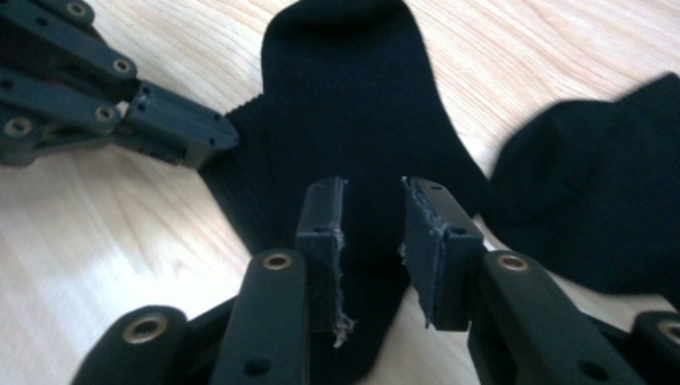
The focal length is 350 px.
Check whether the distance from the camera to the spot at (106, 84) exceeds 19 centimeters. no
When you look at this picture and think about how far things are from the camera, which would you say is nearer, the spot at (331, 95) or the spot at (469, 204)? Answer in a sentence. Pretty sure it's the spot at (469, 204).
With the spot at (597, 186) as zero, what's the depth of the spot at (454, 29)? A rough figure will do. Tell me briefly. Roughly 5 centimeters farther from the camera.
